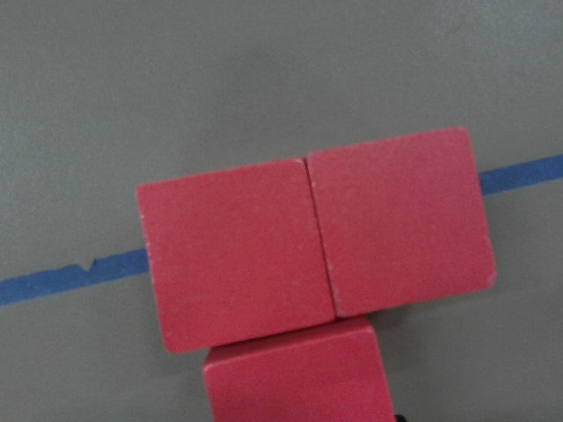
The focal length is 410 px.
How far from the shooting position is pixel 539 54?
0.589ft

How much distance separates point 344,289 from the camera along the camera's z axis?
124mm

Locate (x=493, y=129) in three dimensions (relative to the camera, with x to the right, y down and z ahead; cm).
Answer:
(9.2, -3.6, 17.7)

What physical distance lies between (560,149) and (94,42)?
204mm

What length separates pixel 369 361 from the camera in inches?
4.83

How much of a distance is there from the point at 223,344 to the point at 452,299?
0.104 meters

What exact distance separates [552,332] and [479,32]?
13.5 cm

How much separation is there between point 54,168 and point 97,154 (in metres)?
0.018

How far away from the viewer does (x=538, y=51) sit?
0.589 ft

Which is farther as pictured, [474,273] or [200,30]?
[200,30]

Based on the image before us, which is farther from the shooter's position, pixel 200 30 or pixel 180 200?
pixel 200 30

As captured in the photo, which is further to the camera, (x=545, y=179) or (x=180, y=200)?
(x=545, y=179)

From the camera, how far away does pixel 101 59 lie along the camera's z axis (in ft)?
0.548

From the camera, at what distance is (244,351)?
0.410ft

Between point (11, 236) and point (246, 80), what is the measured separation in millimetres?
114

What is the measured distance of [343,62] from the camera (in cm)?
17.3

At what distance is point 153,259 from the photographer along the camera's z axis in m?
0.122

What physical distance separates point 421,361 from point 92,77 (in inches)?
7.11

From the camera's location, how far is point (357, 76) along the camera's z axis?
17.4 cm

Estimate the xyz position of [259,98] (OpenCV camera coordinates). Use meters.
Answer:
(-0.009, -0.048, 0.171)

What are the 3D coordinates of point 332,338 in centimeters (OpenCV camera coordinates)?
(1.5, 3.8, 12.2)
